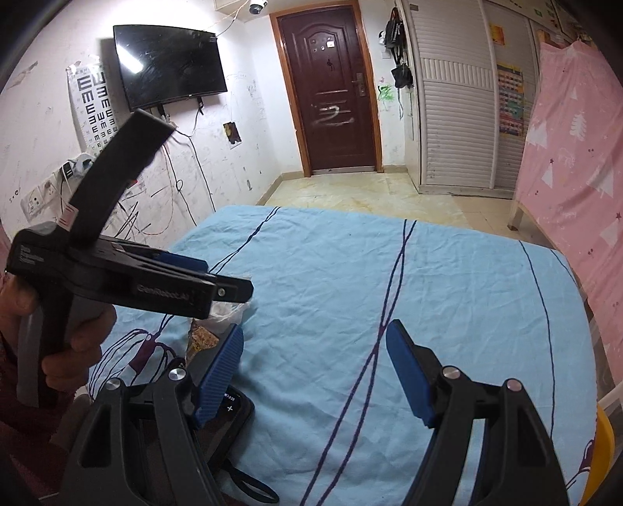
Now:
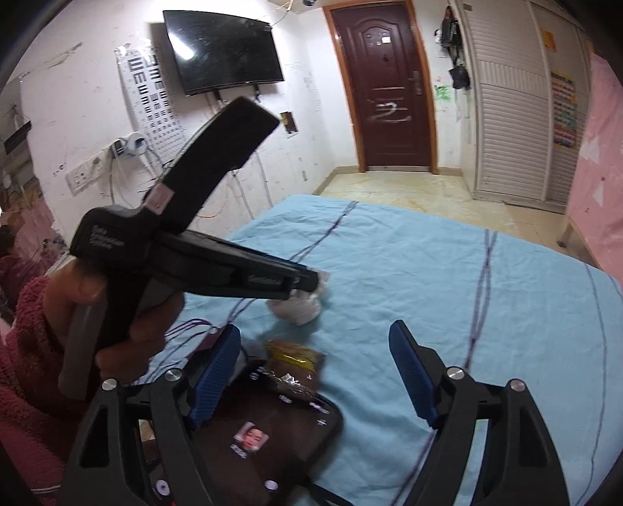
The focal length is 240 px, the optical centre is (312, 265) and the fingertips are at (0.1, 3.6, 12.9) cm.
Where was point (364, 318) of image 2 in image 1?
[274, 315]
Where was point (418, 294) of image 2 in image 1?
[327, 288]
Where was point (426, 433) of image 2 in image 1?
[333, 419]
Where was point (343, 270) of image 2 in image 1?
[259, 272]
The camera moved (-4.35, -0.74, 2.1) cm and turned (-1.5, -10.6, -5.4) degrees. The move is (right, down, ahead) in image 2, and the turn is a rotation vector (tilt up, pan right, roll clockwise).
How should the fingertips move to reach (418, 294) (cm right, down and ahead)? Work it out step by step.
Same point in image 1: (327, 288)
Lens distortion: too large to triangulate
Depth by eye ≈ 20.6 cm
Right of the camera ≈ 9.8 cm
Down from the camera ≈ 2.6 cm
Offset = (right, down, depth) - fingertips = (9.8, 2.6, 20.6) - (0.1, 3.6, 12.9) = (9.7, -1.0, 7.7) cm
Between the fingers? no
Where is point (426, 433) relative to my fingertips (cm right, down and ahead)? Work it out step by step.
Same point in image 1: (333, 419)
Lens distortion: too large to triangulate
Depth by eye ≈ 11.2 cm
Right of the camera ≈ 7.2 cm
Down from the camera ≈ 10.7 cm
Offset = (right, down, depth) - fingertips = (7.2, 10.7, 11.2) - (0.1, 3.6, 12.9) = (7.1, 7.1, -1.7) cm
Between the fingers? no
